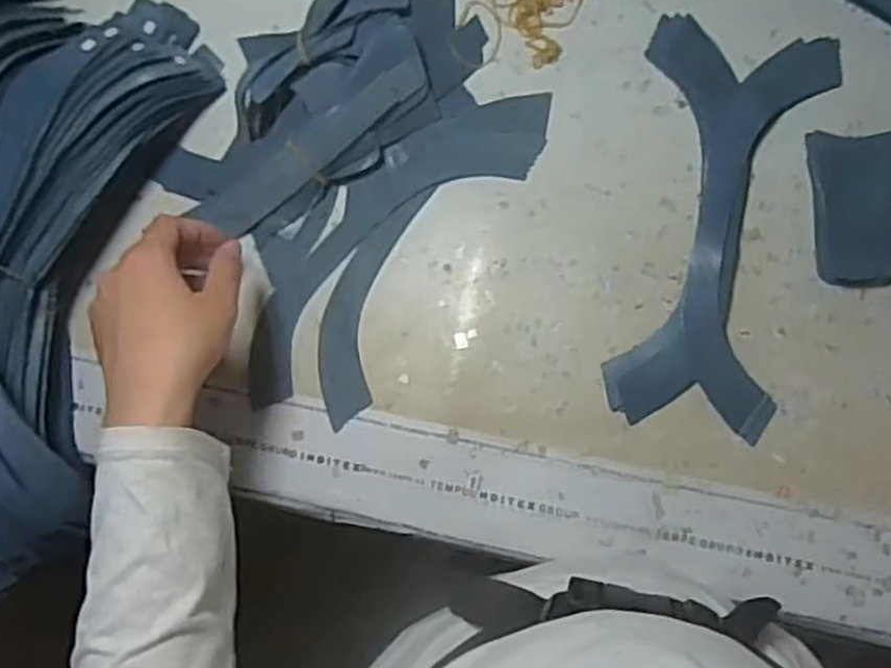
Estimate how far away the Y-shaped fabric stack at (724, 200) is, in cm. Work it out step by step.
Endpoints: (697, 22), (630, 425)
Physical size ~ 25.0 cm
Size in the image = sqrt((697 - 630)**2 + (425 - 22)**2) = 409 px
Focal length ~ 800 px
Distance from the camera = focal length * physical size / size in the image = 800 * 25.0 / 409 = 48.9 cm
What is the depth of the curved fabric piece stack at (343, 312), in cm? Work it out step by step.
Endpoints: (546, 94), (328, 415)
Physical size ~ 24.8 cm
Size in the image = sqrt((546 - 328)**2 + (415 - 94)**2) = 388 px
Distance from the camera = focal length * physical size / size in the image = 800 * 24.8 / 388 = 51.1 cm
